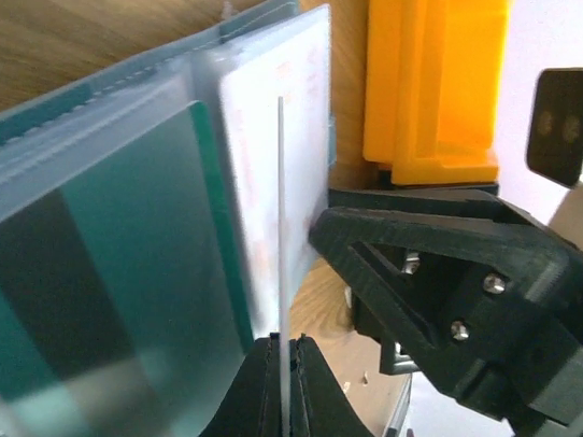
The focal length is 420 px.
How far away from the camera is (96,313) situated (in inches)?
3.02

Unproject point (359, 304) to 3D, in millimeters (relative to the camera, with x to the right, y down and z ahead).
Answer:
(46, 58, 288)

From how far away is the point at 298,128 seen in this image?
12.7cm

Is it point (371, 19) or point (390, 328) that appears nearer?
point (390, 328)

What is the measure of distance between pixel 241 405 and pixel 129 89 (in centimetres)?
6.1

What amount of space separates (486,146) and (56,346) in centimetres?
36.7

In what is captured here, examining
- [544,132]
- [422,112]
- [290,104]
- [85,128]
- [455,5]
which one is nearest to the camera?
[85,128]

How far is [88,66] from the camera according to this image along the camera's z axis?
0.247 ft

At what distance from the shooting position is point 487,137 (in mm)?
368

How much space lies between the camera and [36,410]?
67 mm

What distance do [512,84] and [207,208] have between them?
2.221 ft

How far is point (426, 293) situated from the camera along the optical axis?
0.571ft

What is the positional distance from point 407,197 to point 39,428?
0.486 ft

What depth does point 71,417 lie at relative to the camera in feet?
0.24

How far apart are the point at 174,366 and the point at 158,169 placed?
48 millimetres

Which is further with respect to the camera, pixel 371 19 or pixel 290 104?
pixel 371 19

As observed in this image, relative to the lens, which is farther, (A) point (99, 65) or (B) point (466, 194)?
(B) point (466, 194)

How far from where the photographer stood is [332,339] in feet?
0.81

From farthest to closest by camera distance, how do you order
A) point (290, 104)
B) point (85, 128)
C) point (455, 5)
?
1. point (455, 5)
2. point (290, 104)
3. point (85, 128)

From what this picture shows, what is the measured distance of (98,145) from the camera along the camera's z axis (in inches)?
2.88

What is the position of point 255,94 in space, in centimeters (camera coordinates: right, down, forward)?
(-0.9, -3.0, 10.1)

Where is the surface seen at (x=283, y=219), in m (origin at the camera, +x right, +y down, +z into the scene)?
(-0.002, 0.000, 0.126)

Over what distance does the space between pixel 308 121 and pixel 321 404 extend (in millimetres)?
90
